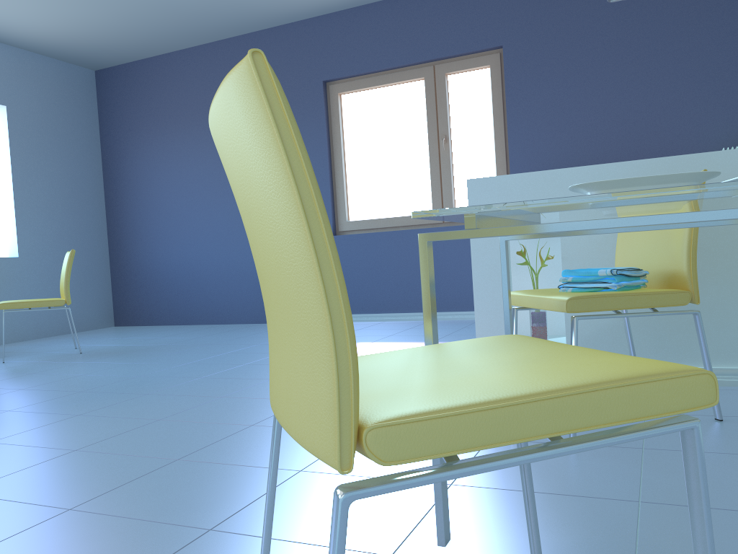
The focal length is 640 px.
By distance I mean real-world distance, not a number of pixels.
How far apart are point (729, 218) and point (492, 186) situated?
1587 mm

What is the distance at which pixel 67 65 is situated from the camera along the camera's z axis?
5930 mm

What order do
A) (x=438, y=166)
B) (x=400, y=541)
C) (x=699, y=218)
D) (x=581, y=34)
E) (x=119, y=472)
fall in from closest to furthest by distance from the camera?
(x=699, y=218)
(x=400, y=541)
(x=119, y=472)
(x=581, y=34)
(x=438, y=166)

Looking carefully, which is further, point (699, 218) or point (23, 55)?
point (23, 55)

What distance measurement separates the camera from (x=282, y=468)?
1.62 metres

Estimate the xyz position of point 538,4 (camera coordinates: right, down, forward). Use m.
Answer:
(1.19, -1.91, 4.49)

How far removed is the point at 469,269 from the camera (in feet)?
15.7

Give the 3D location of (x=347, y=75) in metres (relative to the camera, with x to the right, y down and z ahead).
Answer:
(-0.18, -1.61, 5.12)

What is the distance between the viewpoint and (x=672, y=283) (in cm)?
184

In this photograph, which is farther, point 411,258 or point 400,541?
point 411,258

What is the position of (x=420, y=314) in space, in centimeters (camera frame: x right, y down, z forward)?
(40, 29, 496)

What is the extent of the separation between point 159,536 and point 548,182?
1796 millimetres

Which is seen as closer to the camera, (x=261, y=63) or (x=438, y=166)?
(x=261, y=63)

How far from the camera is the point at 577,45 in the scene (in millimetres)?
4397

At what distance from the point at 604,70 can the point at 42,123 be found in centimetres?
468

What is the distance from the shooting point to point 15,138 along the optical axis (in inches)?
213

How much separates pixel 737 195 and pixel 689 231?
78 centimetres

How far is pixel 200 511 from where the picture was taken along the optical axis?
53.8 inches

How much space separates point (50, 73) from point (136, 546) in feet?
18.6

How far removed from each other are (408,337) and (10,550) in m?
2.95

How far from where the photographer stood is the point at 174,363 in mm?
3536

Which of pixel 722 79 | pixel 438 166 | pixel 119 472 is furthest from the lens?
pixel 438 166

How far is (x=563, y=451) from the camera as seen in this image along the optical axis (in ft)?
2.03
